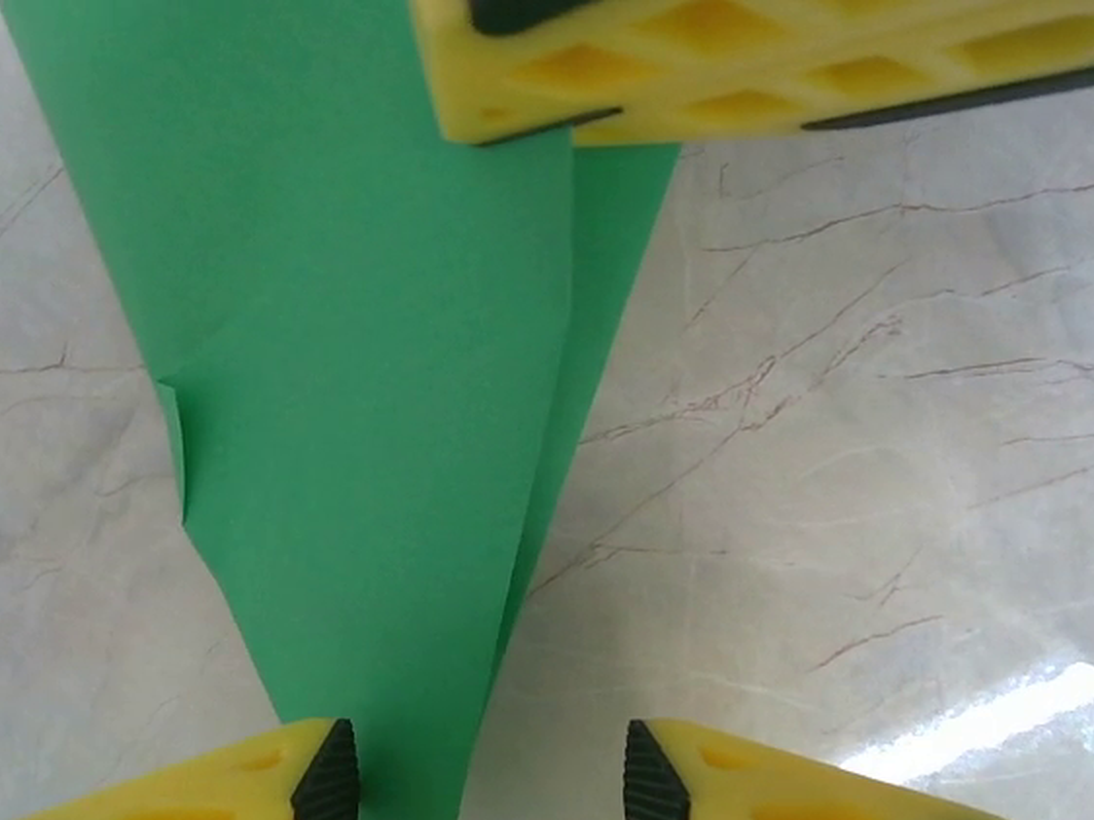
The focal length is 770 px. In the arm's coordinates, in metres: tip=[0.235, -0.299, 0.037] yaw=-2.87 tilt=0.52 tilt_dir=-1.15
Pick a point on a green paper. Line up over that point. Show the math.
Green paper: at (359, 392)
Going straight down, the gripper lands at: (500, 714)
Error right in the image ≈ -0.019 m
Error up in the image ≈ 0.047 m
Image right, in the arm's axes = (cos(yaw), sin(yaw)) = (cos(-2.87), sin(-2.87)) = (-0.963, -0.268)
Image up, in the arm's axes = (-sin(yaw), cos(yaw)) = (0.268, -0.963)
Move = error right × image right + error up × image up = -0.019 × (-0.963, -0.268) + 0.047 × (0.268, -0.963) = (0.031, -0.040) m
Target = tip + move = (0.235, -0.299) + (0.031, -0.040) = (0.266, -0.339) m
Length of the move = √(0.031² + (-0.040)²) = 0.051 m
Already lined up (within 0.02 m)? 0.051 ≥ 0.02, so no
